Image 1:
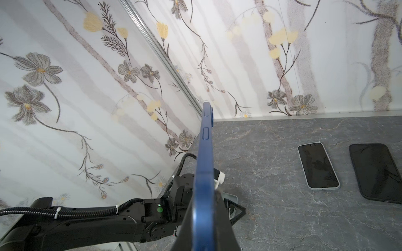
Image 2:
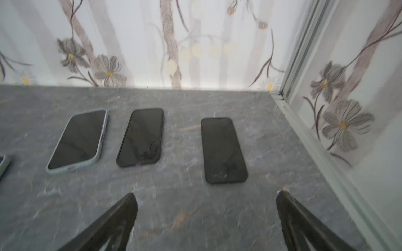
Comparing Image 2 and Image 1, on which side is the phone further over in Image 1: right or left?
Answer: Right.
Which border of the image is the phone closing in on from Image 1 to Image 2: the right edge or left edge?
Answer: Left edge.
